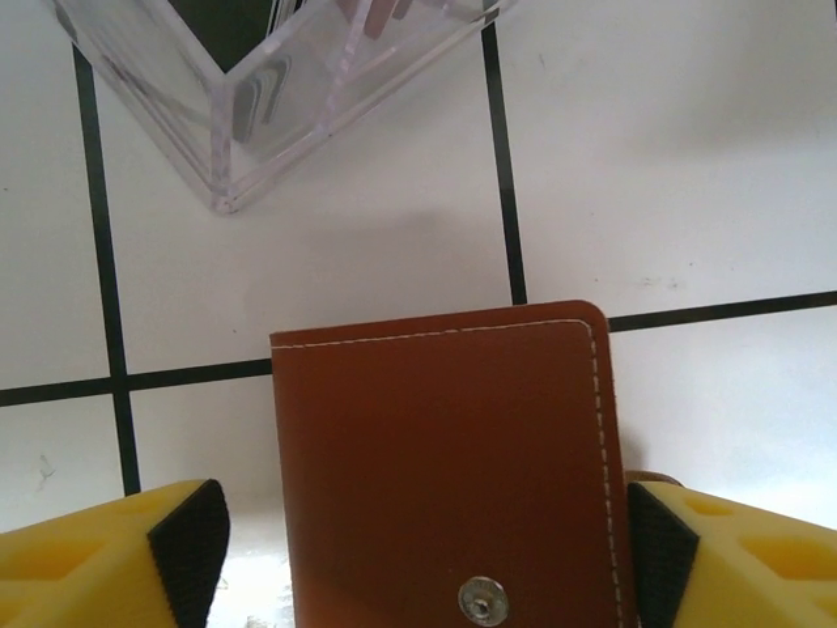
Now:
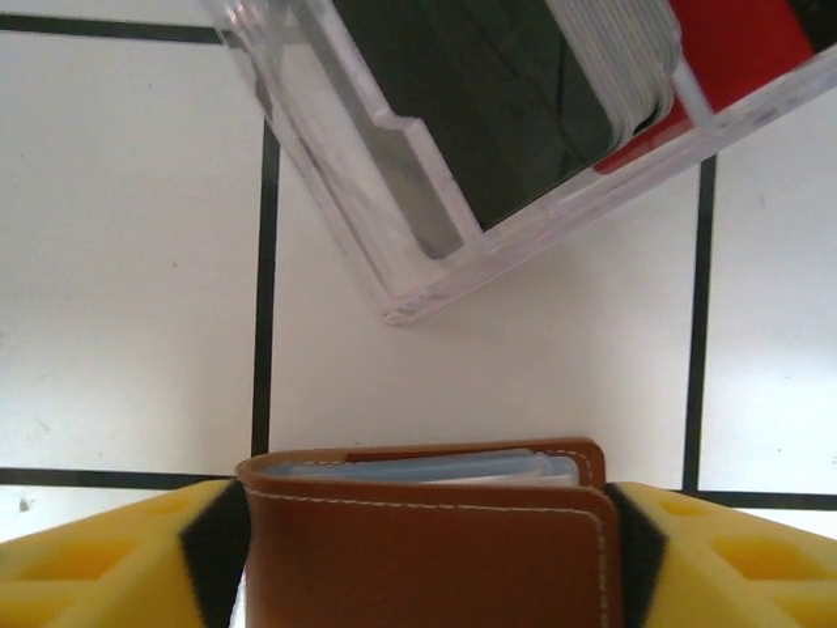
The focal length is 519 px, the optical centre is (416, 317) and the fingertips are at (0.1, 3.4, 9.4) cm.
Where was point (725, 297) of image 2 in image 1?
[526, 150]
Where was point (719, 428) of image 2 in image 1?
[540, 273]
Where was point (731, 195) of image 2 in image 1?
[514, 58]
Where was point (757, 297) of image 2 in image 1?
[555, 147]
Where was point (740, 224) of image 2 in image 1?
[527, 82]
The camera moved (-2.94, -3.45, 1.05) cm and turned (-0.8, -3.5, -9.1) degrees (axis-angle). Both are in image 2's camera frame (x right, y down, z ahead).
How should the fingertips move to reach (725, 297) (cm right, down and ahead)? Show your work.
Match in image 1: (526, 150)
Lens distortion: small
Corrected for the turn = (526, 150) rotated by (0.8, 3.5, 9.1) degrees = (586, 162)
Parallax in x = 586 - 725 = -139 px
Pixels from centre = 586 - 416 = 170 px
Depth = (focal length * move right - pixels from centre * move ahead) / parallax = (519 * (-2.94) - 170 * 1.05) / (-139) = (-1525.86 - 178.5) / (-139) = -1704.36 / (-139) = 12.3 cm
Right of the camera = (x - centre x) * depth / focal length = (725 - 416) * 12.3 / 519 = 7.3 cm
Down from the camera = (y - centre y) * depth / focal length = (297 - 317) * 12.3 / 519 = -0.5 cm
Offset = (right, down, depth) - fingertips = (7.3, -0.5, 12.3) - (0.1, 3.4, 9.4) = (7.2, -3.9, 2.9) cm
Between the fingers? no
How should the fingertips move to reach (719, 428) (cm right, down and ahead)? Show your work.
Match in image 1: (540, 273)
Lens distortion: small
Corrected for the turn = (540, 273) rotated by (0.8, 3.5, 9.1) degrees = (580, 288)
Parallax in y = 288 - 428 = -140 px
Pixels from centre = 288 - 317 = -29 px
Depth = (focal length * move down - pixels from centre * move ahead) / parallax = (519 * (-3.45) - (-29) * 1.05) / (-140) = (-1790.55 - (-30.45)) / (-140) = -1760.1 / (-140) = 12.6 cm
Right of the camera = (x - centre x) * depth / focal length = (719 - 416) * 12.6 / 519 = 7.4 cm
Down from the camera = (y - centre y) * depth / focal length = (428 - 317) * 12.6 / 519 = 2.7 cm
Offset = (right, down, depth) - fingertips = (7.4, 2.7, 12.6) - (0.1, 3.4, 9.4) = (7.3, -0.7, 3.2) cm
Between the fingers? no
